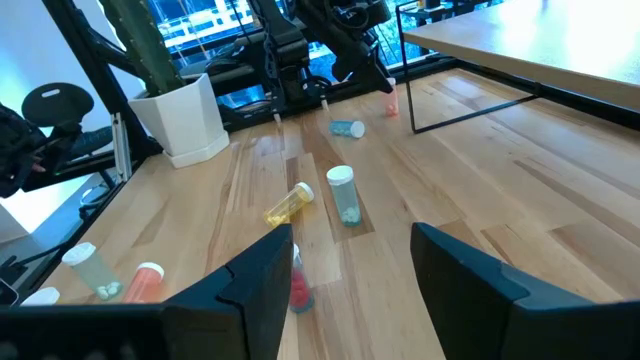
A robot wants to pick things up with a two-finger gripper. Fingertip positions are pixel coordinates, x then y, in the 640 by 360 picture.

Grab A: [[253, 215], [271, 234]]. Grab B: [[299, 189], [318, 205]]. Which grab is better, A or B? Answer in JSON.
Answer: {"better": "B", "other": "slips"}

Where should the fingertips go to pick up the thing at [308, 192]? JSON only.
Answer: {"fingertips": [[262, 208], [329, 198]]}

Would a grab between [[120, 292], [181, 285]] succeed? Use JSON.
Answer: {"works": false, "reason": "blocked"}

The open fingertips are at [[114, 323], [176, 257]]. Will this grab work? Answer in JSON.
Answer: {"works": true}

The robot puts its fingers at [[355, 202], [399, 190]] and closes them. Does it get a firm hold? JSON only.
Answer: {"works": false, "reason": "finger_hits_object"}

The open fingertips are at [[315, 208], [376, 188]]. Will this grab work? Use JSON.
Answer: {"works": true}

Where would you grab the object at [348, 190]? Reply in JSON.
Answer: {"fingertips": [[324, 202], [367, 191]]}

